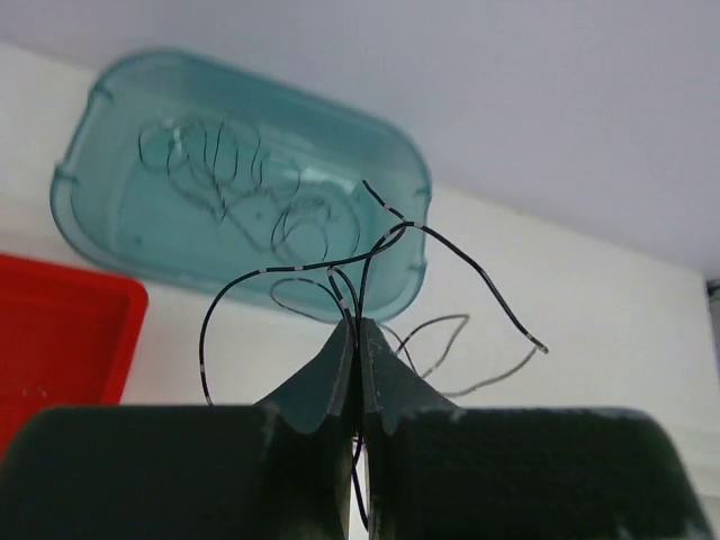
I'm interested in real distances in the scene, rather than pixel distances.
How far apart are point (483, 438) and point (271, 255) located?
0.501m

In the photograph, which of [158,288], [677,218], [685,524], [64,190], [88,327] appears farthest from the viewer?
[677,218]

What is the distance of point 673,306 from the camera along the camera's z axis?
0.736 meters

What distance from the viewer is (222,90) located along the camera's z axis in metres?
0.499

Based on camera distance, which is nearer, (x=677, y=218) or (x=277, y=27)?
(x=277, y=27)

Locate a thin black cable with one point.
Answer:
[444,240]

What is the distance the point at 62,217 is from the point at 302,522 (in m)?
0.428

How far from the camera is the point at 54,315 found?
422 mm

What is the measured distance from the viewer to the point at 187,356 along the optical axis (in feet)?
1.501

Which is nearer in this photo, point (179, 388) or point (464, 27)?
point (464, 27)

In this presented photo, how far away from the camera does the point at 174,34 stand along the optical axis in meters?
0.454

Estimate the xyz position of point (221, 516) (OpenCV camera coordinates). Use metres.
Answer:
(-0.009, 0.016, 0.029)

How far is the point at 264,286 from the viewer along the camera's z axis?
0.504 m

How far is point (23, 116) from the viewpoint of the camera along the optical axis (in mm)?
477

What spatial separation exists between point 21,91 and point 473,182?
55.9 cm

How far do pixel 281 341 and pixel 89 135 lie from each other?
0.279 meters

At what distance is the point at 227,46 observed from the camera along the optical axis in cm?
46.1

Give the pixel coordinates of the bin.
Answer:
[79, 215]

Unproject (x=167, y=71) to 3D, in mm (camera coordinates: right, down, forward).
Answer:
(-212, -222, 473)
